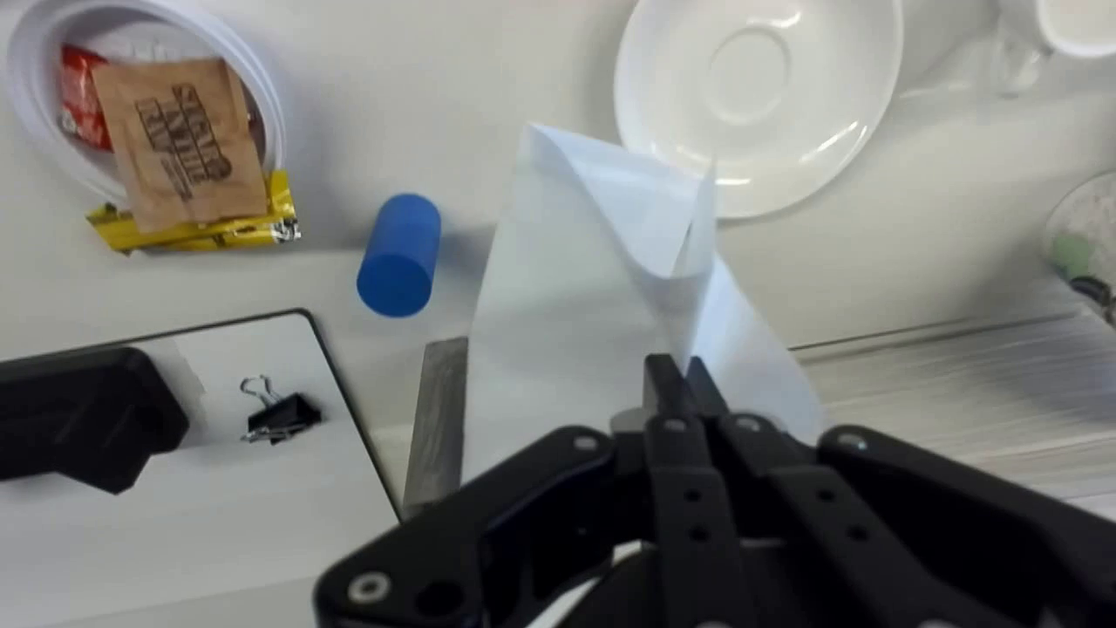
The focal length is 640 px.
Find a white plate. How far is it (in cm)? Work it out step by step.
Pixel: (757, 77)
Edge pixels: (615, 108), (885, 108)
Apparent size = 885 - 615 = 270 px
Physical size ~ 11.7 cm
Distance from the camera = focal length * physical size / apparent size = 640 * 11.7 / 270 = 27.7 cm
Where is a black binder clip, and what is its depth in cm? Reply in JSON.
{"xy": [289, 415], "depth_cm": 33.7}
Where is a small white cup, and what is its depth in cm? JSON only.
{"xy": [1044, 27], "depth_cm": 23.4}
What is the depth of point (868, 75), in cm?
27.0
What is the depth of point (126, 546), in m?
0.40
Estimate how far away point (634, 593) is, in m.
0.09
